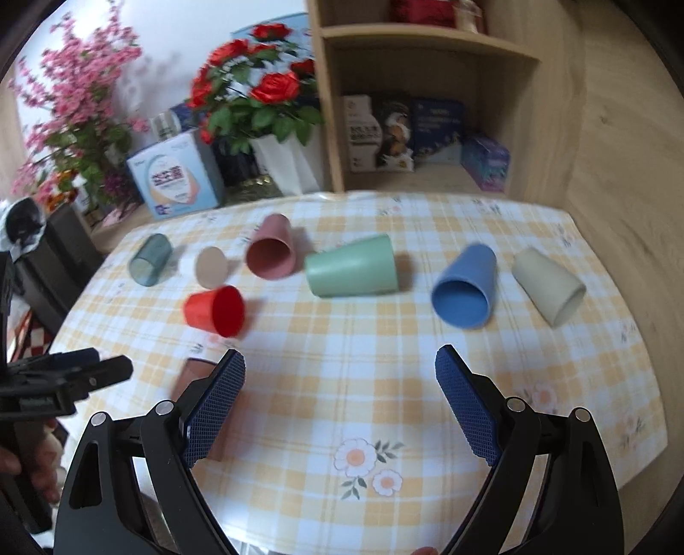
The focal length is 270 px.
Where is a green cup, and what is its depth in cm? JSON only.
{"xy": [362, 267], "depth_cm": 29.8}
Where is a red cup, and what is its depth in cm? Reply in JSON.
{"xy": [217, 311], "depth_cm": 28.4}
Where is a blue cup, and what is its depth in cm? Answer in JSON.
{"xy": [464, 295], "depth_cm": 30.3}
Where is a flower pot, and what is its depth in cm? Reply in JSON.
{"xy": [298, 168], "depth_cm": 49.1}
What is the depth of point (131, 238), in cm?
59.0
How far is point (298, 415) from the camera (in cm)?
23.5
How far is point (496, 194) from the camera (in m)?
0.54
